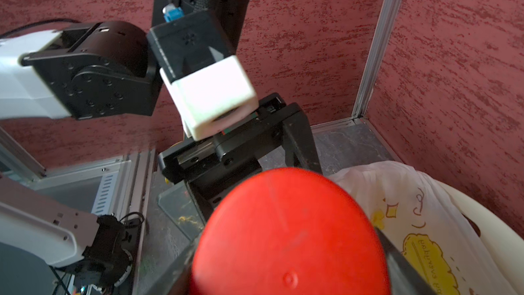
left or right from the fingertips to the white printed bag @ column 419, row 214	right
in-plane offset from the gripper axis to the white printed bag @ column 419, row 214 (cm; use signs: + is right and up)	[17.9, -15.7]
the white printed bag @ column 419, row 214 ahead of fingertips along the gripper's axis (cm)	15.3
